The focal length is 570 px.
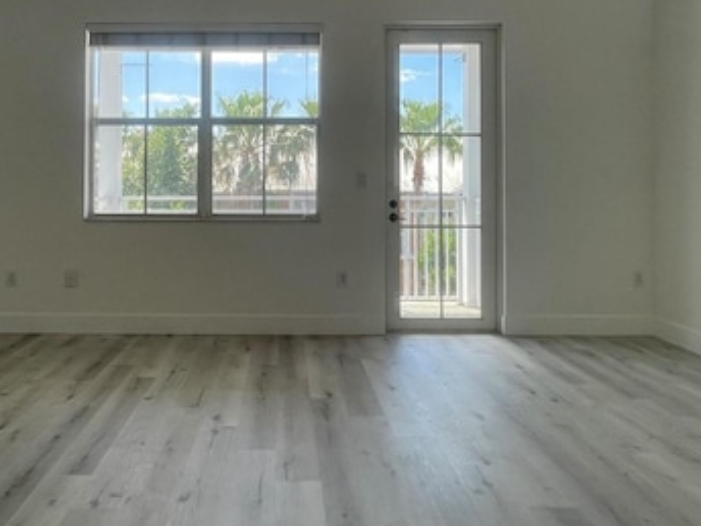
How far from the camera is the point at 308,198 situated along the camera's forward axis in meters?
4.49

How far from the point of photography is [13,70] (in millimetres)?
4059

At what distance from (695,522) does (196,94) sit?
385 cm

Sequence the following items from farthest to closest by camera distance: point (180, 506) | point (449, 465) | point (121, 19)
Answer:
point (121, 19) → point (449, 465) → point (180, 506)

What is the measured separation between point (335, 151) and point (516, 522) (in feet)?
9.58

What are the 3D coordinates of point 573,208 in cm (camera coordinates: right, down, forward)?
(170, -46, 466)

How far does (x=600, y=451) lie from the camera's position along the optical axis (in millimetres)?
2757

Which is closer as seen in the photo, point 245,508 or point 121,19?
point 245,508

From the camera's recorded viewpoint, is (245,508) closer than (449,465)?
Yes

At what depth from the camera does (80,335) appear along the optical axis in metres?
4.29

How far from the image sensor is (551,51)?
4.48 m

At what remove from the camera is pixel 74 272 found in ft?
14.1

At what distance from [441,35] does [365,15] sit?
2.11ft

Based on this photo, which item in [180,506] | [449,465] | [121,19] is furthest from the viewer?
[121,19]

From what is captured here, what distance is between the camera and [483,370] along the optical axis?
3859 millimetres

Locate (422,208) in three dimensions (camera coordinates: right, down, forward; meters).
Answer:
(0.55, -0.46, 4.66)

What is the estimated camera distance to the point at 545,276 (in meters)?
4.70

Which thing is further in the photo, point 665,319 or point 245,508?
point 665,319

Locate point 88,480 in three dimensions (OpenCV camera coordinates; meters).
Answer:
(-1.02, 0.82, 2.25)

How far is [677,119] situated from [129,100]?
4164 mm

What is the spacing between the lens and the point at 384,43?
4.33 meters

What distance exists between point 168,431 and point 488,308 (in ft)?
9.33

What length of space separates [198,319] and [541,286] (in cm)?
266
